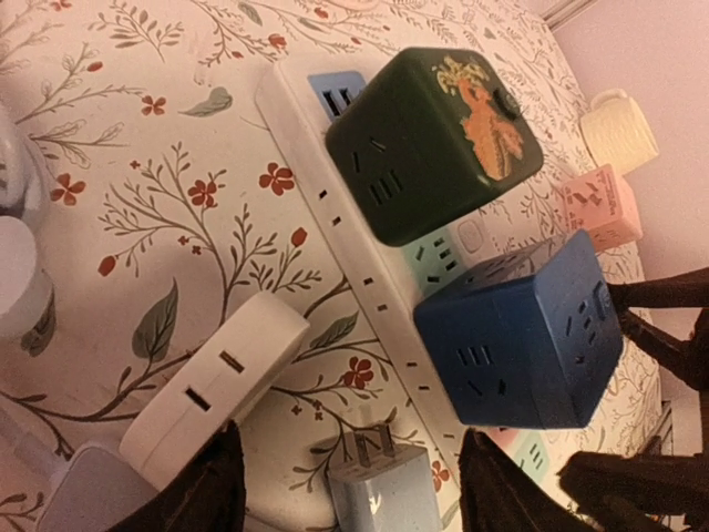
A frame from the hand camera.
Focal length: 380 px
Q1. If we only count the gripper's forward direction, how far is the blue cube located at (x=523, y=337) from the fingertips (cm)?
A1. roughly 2.7 cm

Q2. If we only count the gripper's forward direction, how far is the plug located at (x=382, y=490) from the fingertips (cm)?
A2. roughly 1.4 cm

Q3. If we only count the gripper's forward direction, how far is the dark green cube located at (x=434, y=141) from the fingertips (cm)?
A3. roughly 5.0 cm

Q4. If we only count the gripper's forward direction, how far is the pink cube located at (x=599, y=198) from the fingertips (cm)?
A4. roughly 22.4 cm

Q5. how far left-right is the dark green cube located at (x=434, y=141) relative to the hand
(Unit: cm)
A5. right 2.4 cm

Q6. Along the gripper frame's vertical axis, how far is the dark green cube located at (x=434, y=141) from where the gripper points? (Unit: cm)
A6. up 7.3 cm

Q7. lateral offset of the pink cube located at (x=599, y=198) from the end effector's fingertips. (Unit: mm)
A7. right 224 mm

